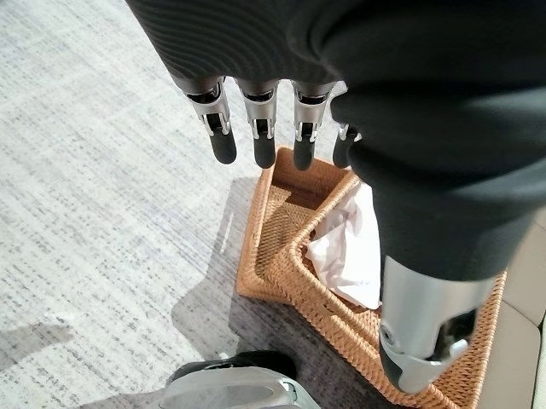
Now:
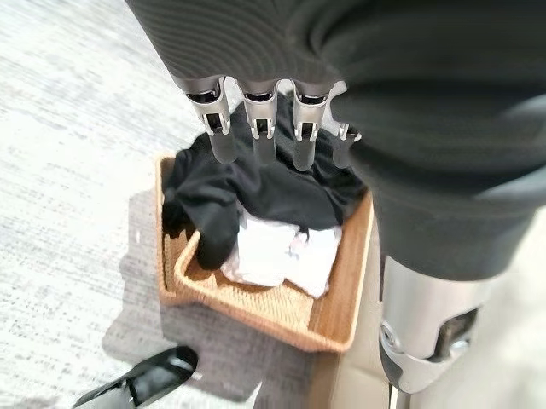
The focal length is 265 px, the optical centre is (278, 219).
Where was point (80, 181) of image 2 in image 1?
[196, 153]
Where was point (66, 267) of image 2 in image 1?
[163, 224]
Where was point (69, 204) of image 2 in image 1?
[182, 169]
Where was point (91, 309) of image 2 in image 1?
[172, 272]
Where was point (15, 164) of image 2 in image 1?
[149, 123]
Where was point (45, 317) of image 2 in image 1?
[131, 265]
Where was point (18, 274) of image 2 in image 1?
[121, 217]
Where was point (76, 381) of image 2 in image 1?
[138, 340]
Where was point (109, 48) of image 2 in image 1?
hidden
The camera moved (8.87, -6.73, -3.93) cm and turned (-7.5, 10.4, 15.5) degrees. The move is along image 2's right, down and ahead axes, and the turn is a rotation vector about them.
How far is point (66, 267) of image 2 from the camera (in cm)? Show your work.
Same point in image 1: (163, 224)
Lens distortion: small
Corrected for the turn = (163, 224) rotated by (7.5, -10.4, -15.5) degrees = (102, 229)
Disparity in y = 229 - 267 = -38 px
Pixels from centre = 229 - 219 = 10 px
Depth = (focal length · move down - pixels from centre · move ahead) / disparity = (265 · (-6.73) - 10 · (-3.93)) / (-38) = (-1783.45 - (-39.3)) / (-38) = -1744.15 / (-38) = 45.9 cm
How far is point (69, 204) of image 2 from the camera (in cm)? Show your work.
Same point in image 1: (182, 169)
Lens distortion: small
Corrected for the turn = (182, 169) rotated by (7.5, -10.4, -15.5) degrees = (103, 164)
Disparity in y = 164 - 204 = -40 px
Pixels from centre = 164 - 219 = -55 px
Depth = (focal length · move down - pixels from centre · move ahead) / disparity = (265 · (-6.73) - (-55) · (-3.93)) / (-40) = (-1783.45 - 216.15) / (-40) = -1999.6 / (-40) = 50.0 cm
